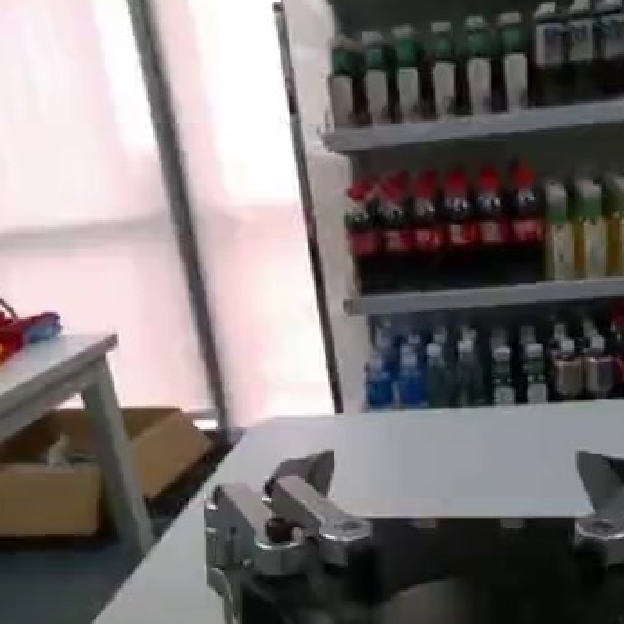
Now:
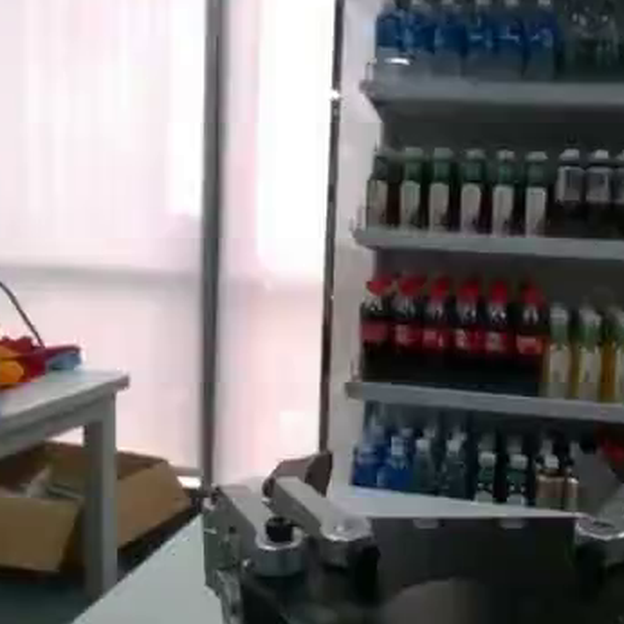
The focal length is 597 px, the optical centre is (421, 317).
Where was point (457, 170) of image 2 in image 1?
[422, 49]
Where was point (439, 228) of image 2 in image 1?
[414, 117]
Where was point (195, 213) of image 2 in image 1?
[149, 149]
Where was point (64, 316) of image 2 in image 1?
[35, 283]
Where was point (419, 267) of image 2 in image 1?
[399, 165]
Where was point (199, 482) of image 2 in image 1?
[216, 423]
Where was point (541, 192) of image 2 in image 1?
[521, 58]
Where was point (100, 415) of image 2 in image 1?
[94, 379]
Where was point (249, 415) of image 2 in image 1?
[252, 350]
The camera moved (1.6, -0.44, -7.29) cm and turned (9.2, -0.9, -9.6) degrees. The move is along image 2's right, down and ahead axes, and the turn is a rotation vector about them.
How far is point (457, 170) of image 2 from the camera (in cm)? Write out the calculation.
Match in image 1: (422, 49)
Lens distortion: small
Corrected for the turn = (422, 49) rotated by (-9.2, 0.9, 9.6) degrees = (466, 161)
Parallax in x = 466 - 457 = 9 px, too small to triangulate
Estimated depth ≈ 140.1 cm
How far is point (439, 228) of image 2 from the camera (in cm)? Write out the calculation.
Match in image 1: (414, 117)
Lens distortion: small
Corrected for the turn = (414, 117) rotated by (-9.2, 0.9, 9.6) degrees = (448, 221)
Parallax in x = 448 - 439 = 9 px, too small to triangulate
Estimated depth ≈ 138.3 cm
